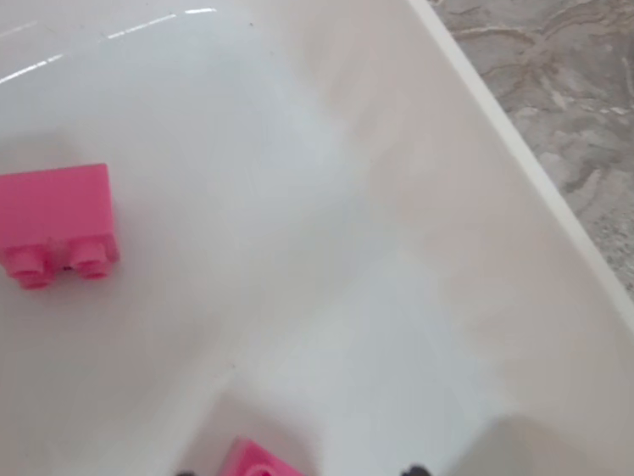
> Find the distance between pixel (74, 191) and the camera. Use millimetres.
153 millimetres
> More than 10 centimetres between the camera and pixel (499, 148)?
Yes
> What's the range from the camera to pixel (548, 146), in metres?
0.244 metres
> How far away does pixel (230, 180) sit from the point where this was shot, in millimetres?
198 millimetres
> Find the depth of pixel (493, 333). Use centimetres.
20.1 centimetres
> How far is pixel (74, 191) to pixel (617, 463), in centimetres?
16.9 centimetres
